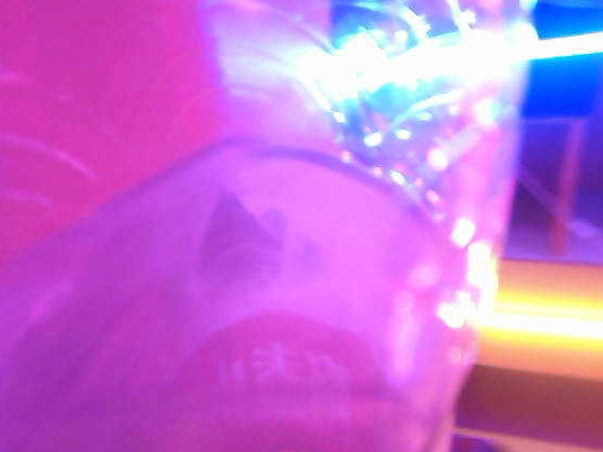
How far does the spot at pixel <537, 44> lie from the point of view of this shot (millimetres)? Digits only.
950

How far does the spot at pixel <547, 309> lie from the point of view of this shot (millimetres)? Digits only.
1485

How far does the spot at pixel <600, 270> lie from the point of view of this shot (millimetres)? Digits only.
1370

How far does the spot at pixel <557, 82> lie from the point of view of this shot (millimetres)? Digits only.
987

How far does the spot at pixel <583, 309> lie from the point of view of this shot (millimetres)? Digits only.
1442

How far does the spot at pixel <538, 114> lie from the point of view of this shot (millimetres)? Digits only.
1036

